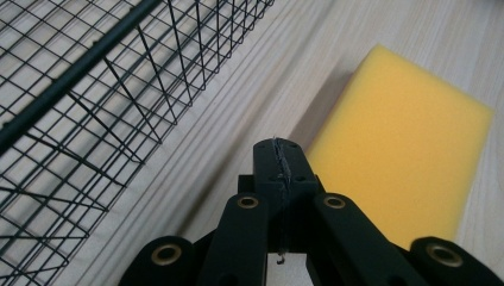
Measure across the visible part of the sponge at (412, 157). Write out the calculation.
Real size ≈ 7.0 cm
Opposite edges: (333, 112), (468, 190)
Size in the image = sqrt((468 - 333)^2 + (190 - 112)^2) = 156 px
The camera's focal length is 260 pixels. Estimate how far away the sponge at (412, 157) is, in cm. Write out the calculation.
Depth = focal length * real size / size in the image = 260 * 7.0 / 156 = 11.7 cm
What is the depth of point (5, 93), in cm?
13.8
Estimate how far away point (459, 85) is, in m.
0.174
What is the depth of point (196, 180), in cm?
13.4
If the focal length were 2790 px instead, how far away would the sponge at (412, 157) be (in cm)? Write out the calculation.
Depth = focal length * real size / size in the image = 2790 * 7.0 / 156 = 125.2 cm
